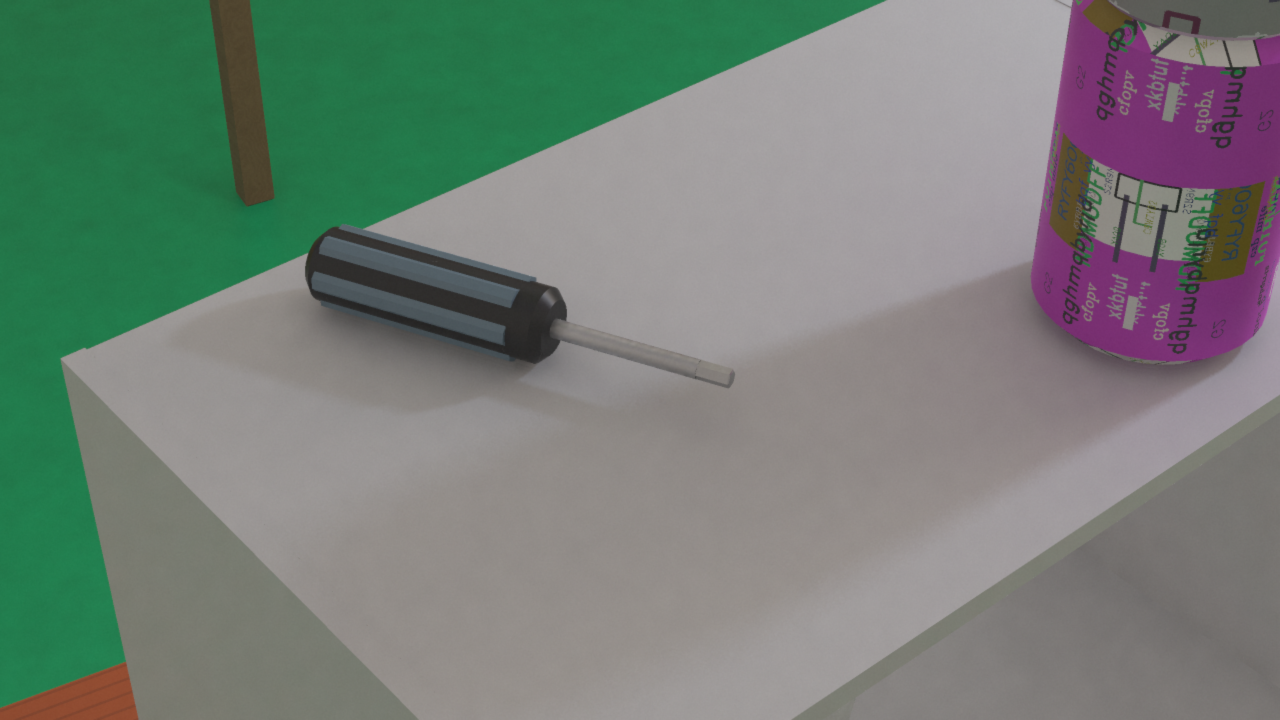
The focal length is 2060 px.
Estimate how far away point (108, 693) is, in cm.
115.7
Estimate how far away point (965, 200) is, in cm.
66.6
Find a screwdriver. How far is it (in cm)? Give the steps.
Location: (465, 302)
Endpoints: (307, 257), (733, 379)
Apparent span = sqrt((733 - 307)^2 + (379 - 257)^2) = 443 px
Actual span ≈ 13.3 cm
Distance from the camera = focal length * actual span / apparent span = 2060 * 13.3 / 443 = 61.8 cm
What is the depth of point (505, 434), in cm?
57.4
